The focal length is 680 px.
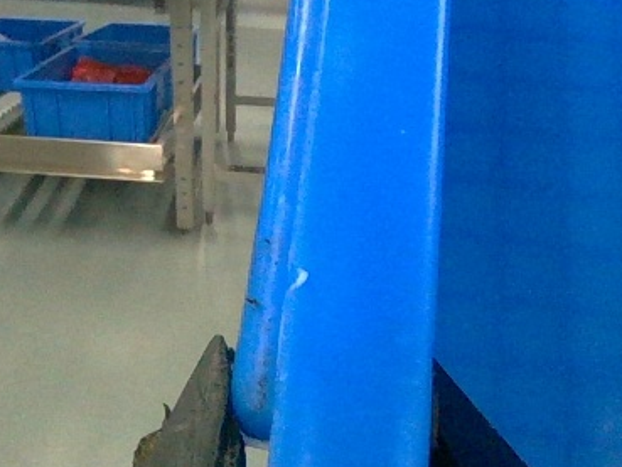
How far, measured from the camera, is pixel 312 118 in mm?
78

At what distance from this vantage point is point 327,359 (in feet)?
0.228

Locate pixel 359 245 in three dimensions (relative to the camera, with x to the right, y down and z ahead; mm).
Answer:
(5, 1, 73)

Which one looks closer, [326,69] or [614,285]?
[326,69]

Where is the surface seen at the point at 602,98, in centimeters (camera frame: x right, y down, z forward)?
(10.7, -5.0, 25.7)

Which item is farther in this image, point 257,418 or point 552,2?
point 552,2

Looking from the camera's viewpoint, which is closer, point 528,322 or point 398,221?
point 398,221

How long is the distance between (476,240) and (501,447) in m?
0.169

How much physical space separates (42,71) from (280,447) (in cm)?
204.2

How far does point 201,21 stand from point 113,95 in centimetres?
32.1

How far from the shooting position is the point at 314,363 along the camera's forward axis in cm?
6.9

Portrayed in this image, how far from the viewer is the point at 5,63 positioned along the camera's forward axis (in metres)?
2.186

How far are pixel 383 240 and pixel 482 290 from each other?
0.172 metres

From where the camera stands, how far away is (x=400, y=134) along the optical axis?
0.077 m

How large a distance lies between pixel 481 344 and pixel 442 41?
6.53 inches

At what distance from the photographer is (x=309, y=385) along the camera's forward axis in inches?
2.71

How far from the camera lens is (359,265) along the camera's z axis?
73mm

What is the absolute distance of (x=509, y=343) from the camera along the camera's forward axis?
0.760ft

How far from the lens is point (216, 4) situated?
1831mm

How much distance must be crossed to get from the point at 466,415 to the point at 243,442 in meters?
0.027

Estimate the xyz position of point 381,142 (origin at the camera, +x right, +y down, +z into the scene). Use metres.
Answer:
(0.008, -0.010, 0.076)
